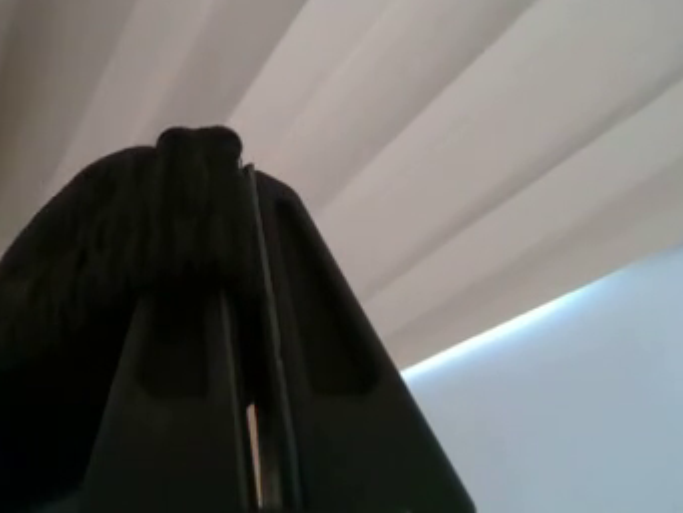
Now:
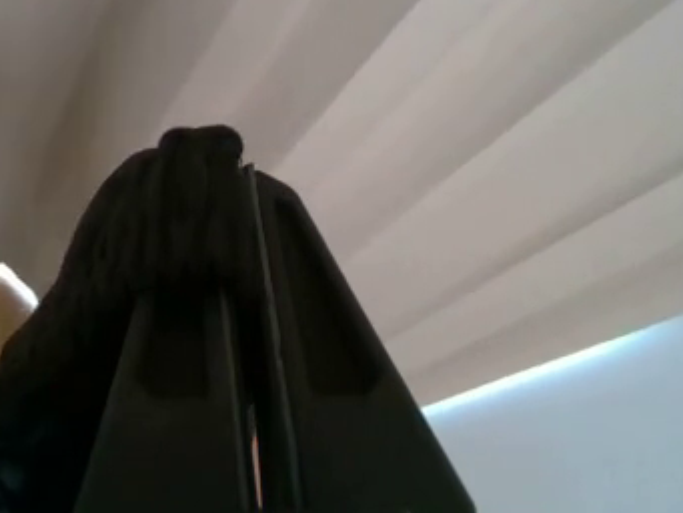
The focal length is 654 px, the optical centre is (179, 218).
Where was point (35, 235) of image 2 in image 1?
out of view
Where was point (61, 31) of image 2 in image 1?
out of view
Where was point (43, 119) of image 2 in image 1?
out of view
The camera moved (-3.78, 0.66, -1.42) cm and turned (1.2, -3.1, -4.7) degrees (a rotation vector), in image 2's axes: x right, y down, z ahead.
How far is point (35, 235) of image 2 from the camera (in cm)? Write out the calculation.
Same point in image 1: out of view, so can't triangulate
Depth ≈ 116.9 cm
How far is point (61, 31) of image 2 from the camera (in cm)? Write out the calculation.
Same point in image 1: out of view, so can't triangulate
Depth ≈ 77.3 cm
